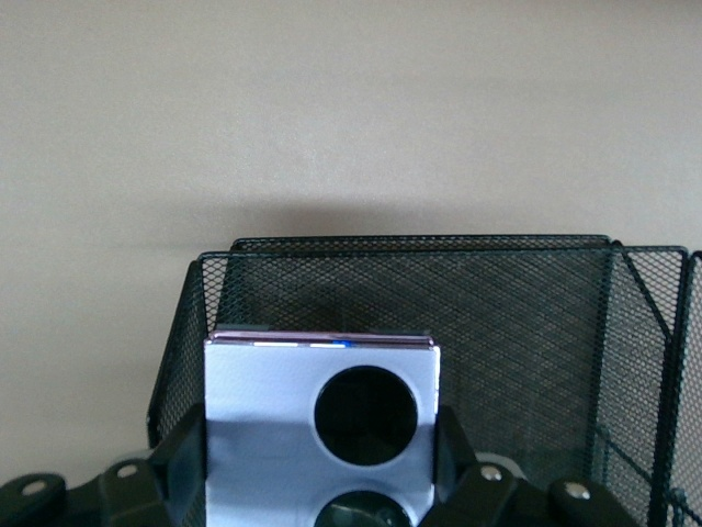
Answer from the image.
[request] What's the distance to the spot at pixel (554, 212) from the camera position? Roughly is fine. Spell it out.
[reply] twenty-seven centimetres
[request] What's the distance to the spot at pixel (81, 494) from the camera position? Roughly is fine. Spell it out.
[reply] eleven centimetres
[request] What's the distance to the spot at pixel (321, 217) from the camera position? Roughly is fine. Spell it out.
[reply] twenty-six centimetres
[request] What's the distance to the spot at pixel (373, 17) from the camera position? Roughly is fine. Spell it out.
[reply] twenty-five centimetres
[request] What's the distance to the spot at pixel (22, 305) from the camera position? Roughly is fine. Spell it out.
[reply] twenty-six centimetres
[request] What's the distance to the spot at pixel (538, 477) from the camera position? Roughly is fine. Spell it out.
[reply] twenty-nine centimetres
